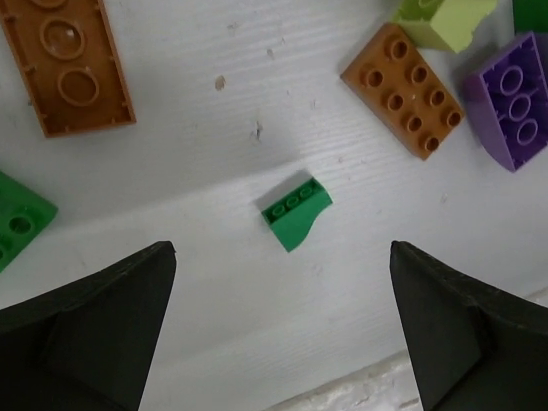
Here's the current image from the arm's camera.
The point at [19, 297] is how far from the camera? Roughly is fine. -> 18 cm.
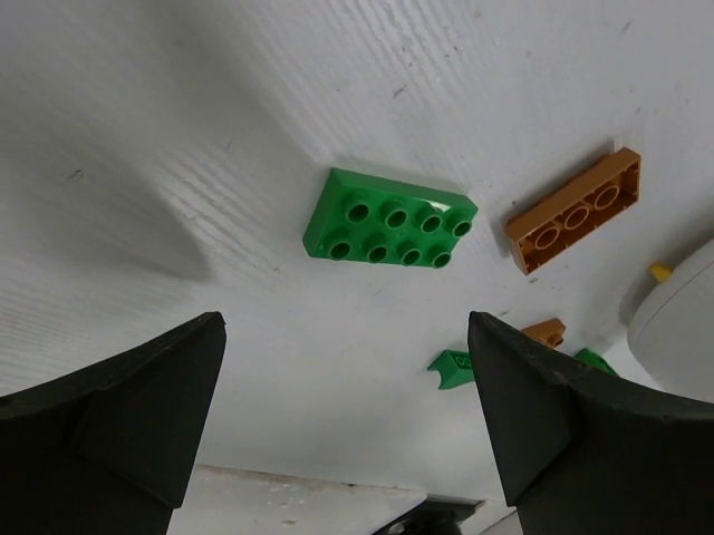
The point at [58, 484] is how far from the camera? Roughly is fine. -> 7 cm.
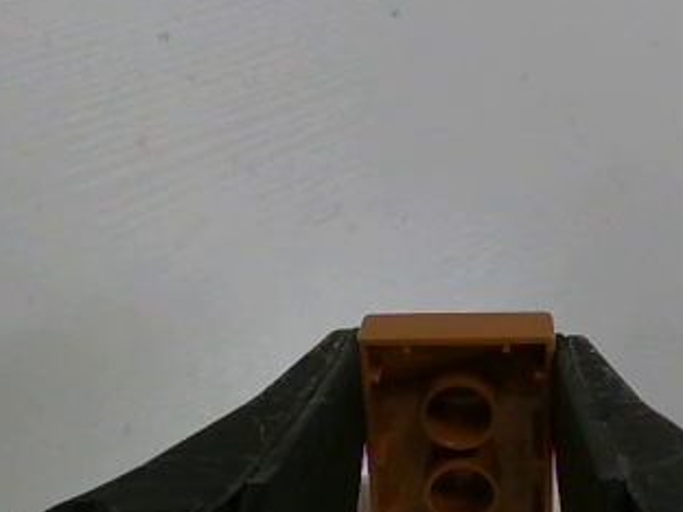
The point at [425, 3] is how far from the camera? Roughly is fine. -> 36 cm.
